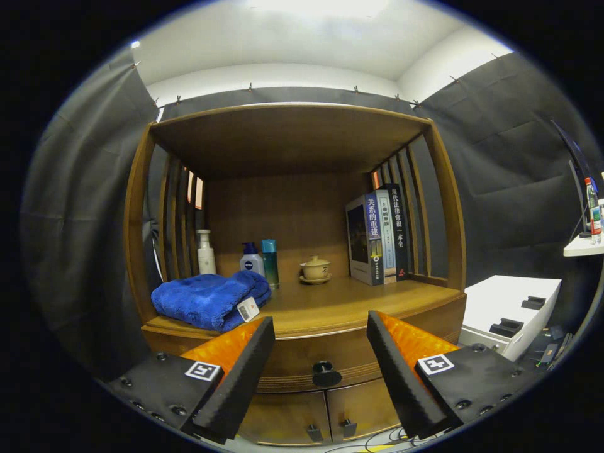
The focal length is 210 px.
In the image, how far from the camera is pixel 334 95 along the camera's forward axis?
41.93 inches

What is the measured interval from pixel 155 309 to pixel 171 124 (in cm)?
37.4

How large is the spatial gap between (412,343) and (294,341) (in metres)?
0.19

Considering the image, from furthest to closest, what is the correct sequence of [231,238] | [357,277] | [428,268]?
1. [231,238]
2. [357,277]
3. [428,268]

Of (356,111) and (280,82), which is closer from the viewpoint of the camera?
(356,111)

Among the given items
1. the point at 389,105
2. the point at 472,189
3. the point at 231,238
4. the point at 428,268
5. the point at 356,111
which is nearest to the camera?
the point at 356,111

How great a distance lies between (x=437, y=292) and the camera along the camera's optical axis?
0.31 meters

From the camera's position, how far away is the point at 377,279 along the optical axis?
45.0cm

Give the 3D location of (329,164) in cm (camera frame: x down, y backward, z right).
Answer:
(-20.8, -57.2, 7.7)

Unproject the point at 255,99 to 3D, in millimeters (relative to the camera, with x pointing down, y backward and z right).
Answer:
(-871, -989, -293)

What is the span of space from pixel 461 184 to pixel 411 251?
98.1 cm

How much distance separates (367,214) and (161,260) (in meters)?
0.47

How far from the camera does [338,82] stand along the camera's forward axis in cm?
120.3

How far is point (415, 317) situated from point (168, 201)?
1.746 feet

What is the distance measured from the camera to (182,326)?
239 mm

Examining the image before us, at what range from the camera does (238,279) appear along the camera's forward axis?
1.046 ft

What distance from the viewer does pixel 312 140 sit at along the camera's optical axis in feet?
1.36

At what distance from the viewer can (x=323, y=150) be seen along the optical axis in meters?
0.47

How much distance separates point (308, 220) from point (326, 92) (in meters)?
1.07

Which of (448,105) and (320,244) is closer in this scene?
(320,244)

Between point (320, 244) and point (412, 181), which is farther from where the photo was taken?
point (320, 244)

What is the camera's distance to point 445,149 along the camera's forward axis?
30.2 centimetres

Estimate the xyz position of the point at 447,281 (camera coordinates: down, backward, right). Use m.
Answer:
(0.121, -0.315, 0.282)
